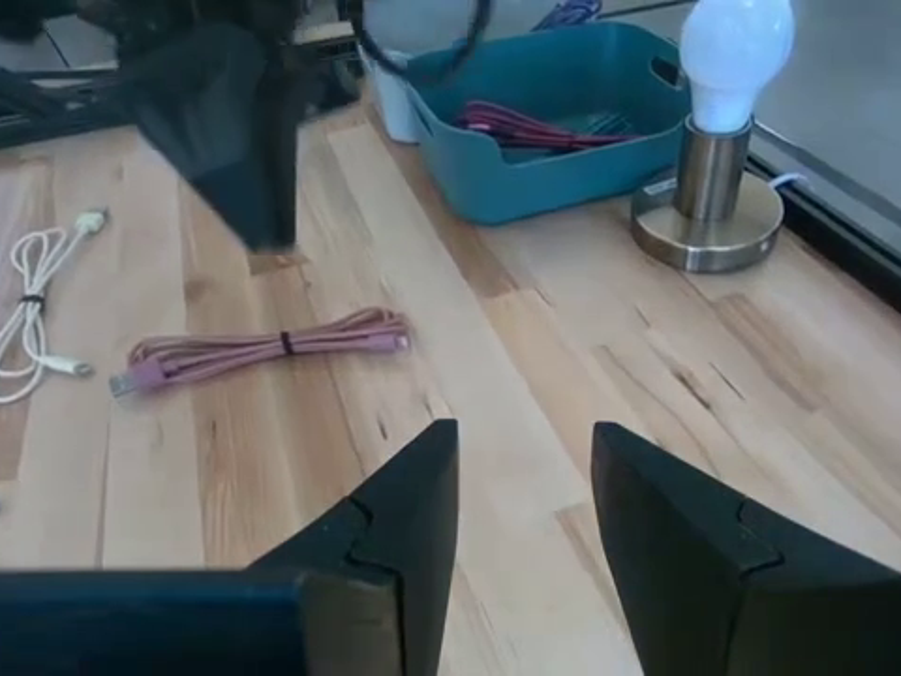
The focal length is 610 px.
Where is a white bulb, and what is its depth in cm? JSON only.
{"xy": [736, 40], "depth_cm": 31.5}
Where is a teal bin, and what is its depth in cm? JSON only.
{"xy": [586, 76], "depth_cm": 51.3}
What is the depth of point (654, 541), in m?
0.08
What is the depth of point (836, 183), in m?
2.04
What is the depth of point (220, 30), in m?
0.21
